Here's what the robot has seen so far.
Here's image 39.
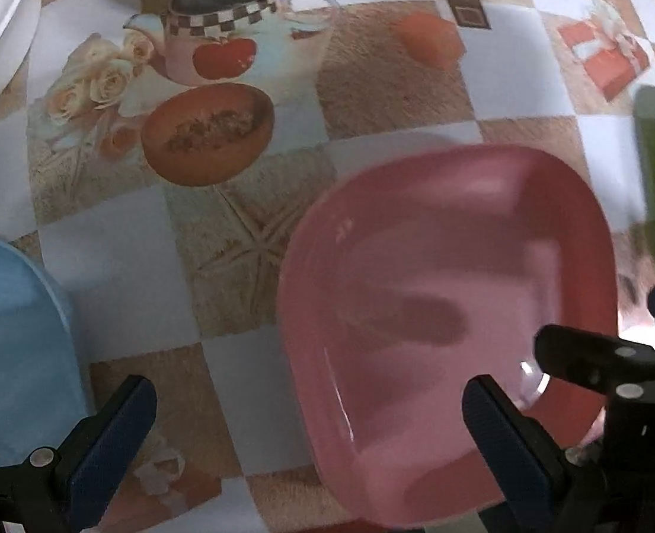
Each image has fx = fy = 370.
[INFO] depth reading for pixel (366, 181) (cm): 11.5
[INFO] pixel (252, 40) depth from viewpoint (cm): 10.9
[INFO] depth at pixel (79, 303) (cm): 11.1
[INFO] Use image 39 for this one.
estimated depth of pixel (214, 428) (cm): 11.9
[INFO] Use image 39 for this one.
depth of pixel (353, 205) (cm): 11.7
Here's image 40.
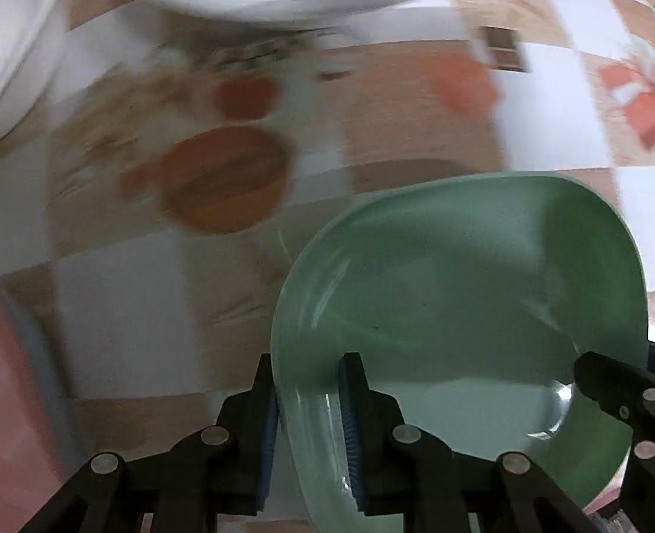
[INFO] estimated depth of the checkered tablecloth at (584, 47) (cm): 12.8
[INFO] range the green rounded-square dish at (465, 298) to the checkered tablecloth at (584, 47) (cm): 14.8
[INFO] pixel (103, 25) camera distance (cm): 12.9
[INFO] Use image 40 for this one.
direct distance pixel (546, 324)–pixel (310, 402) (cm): 10.0
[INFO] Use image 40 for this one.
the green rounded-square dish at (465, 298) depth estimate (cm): 13.1
